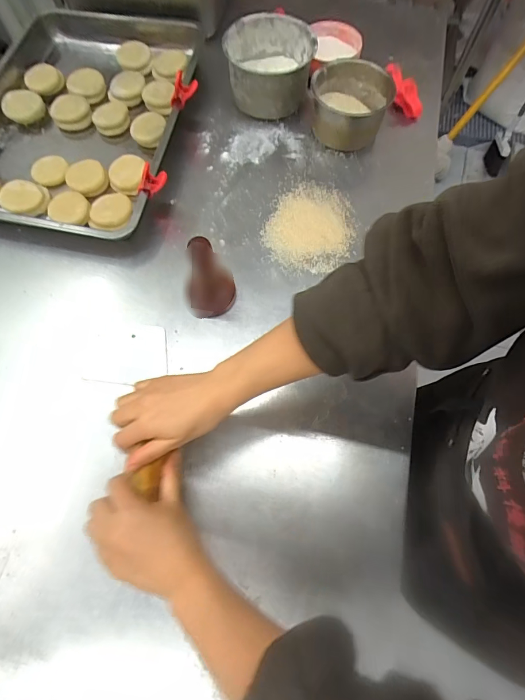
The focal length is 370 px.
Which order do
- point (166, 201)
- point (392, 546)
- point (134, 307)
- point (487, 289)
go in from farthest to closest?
point (166, 201) > point (134, 307) > point (392, 546) > point (487, 289)

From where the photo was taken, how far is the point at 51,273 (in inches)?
21.98

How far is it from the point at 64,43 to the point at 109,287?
21.83 inches

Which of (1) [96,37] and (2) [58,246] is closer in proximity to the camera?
(2) [58,246]

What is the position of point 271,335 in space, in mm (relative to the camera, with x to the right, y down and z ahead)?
(8, -14, 349)

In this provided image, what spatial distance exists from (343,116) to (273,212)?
182 mm

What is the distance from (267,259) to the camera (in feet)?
1.85

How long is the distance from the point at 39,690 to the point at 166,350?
0.39 m

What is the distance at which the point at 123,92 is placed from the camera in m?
0.66

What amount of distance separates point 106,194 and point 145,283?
17.1 centimetres

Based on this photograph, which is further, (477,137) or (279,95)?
(477,137)

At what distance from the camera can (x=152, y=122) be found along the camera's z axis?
0.63 meters

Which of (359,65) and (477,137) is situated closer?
(359,65)

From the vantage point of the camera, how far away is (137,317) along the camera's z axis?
528mm

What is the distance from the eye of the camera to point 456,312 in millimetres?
251

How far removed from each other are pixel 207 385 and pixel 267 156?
46.7 centimetres

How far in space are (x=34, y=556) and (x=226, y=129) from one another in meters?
0.70

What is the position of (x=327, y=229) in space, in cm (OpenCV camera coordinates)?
(10.2, -18.9, 58.5)

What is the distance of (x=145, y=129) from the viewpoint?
2.033 feet

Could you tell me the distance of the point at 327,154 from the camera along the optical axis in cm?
64.2

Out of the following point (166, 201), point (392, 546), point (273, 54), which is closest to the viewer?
point (392, 546)

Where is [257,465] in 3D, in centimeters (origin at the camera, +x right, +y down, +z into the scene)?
(-0.7, 14.1, 45.9)

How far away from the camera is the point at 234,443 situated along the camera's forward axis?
467 mm
